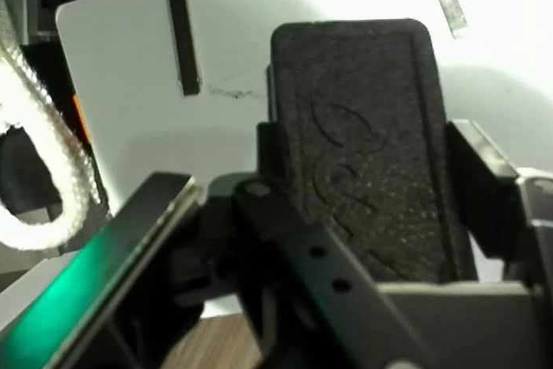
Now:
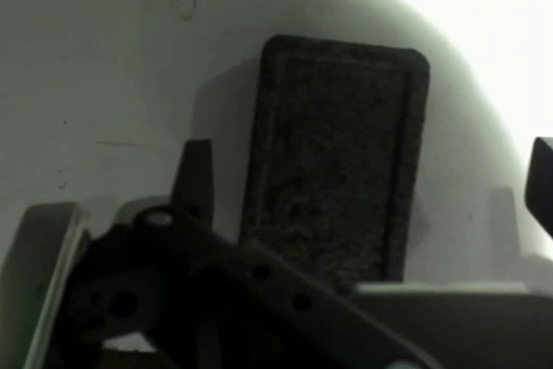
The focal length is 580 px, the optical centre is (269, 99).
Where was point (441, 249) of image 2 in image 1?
hidden
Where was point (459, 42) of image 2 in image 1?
[454, 89]
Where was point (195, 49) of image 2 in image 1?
hidden
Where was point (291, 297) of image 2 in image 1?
on the gripper
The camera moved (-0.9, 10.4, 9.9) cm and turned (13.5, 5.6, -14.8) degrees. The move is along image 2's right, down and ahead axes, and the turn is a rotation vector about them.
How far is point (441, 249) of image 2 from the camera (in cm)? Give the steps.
Same point in image 1: hidden, so can't triangulate
Estimated depth ≈ 19.0 cm
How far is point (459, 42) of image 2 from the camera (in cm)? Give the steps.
Same point in image 1: (454, 89)
Lens distortion: small
Without the rotation = (454, 89) rotated by (-13.5, -5.6, 14.8) degrees = (377, 266)
Parallax in y = 266 - 42 = 224 px
Pixels from centre = 266 - 99 = 167 px
Depth = (focal length × move down - pixels from centre × move ahead) / parallax = (580 × 10.4 - 167 × 9.9) / 224 = (6032 - 1653.3) / 224 = 4378.7 / 224 = 19.5 cm
